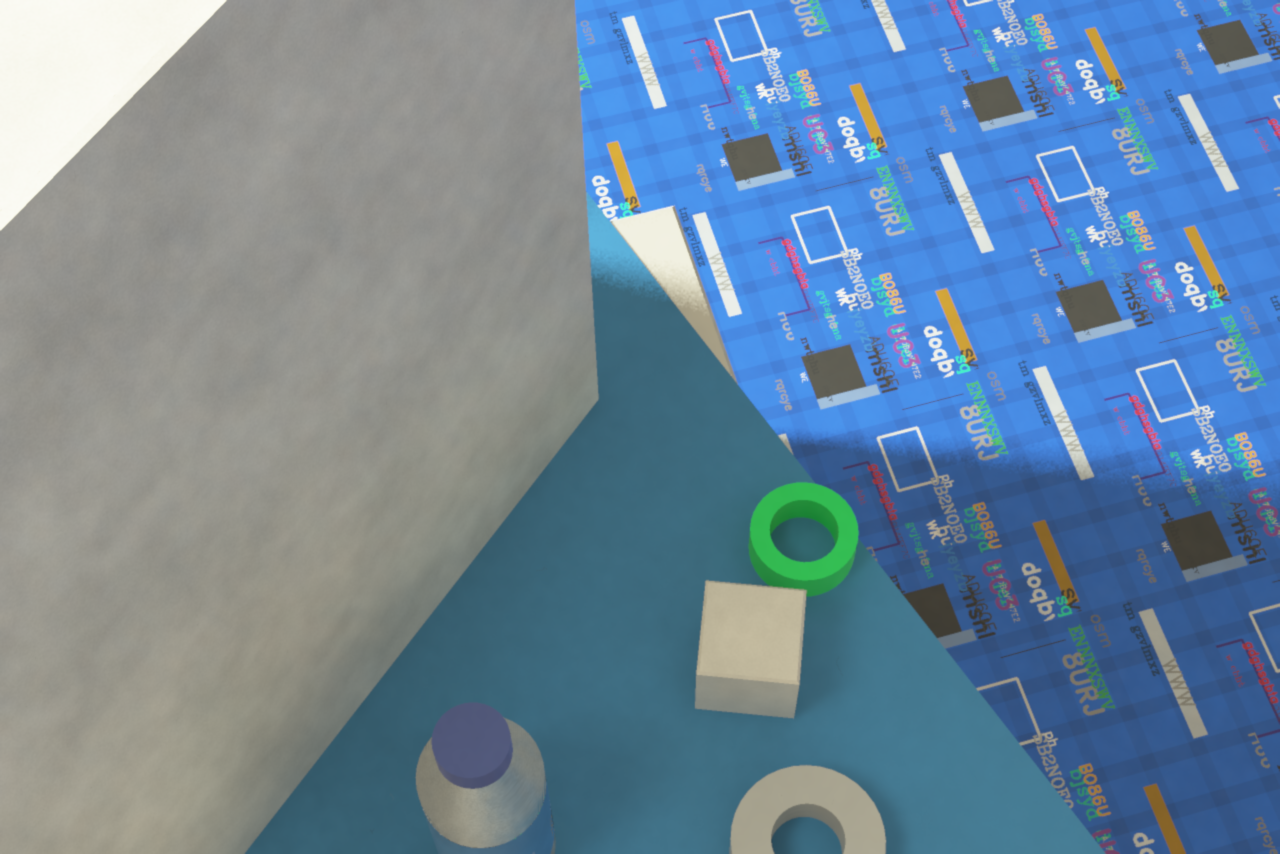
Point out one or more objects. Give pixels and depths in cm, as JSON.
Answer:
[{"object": "bottle", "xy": [484, 786], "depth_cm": 76.2}]

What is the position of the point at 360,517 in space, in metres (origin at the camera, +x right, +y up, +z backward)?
(-0.111, -0.036, -0.796)

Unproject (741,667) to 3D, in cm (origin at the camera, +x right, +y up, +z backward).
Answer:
(4.4, -10.4, -86.9)

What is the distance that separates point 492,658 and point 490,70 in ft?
1.065

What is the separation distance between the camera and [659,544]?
37.27 inches

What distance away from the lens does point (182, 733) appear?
2.471ft

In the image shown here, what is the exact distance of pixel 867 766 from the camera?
2.933 feet

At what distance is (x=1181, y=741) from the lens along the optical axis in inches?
67.51

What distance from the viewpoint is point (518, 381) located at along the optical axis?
87.3 centimetres

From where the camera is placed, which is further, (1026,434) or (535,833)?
(1026,434)

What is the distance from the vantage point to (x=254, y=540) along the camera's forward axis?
2.365 feet

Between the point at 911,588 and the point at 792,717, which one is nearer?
the point at 792,717

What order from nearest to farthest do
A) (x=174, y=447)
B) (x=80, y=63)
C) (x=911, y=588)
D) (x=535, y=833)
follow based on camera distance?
1. (x=80, y=63)
2. (x=174, y=447)
3. (x=535, y=833)
4. (x=911, y=588)

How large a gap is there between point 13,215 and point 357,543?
32.6 centimetres

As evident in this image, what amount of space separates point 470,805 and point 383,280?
0.210 metres

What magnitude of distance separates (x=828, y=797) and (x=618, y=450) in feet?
0.667

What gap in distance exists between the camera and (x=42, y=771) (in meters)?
0.669

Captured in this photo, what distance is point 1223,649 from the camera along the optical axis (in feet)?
5.754
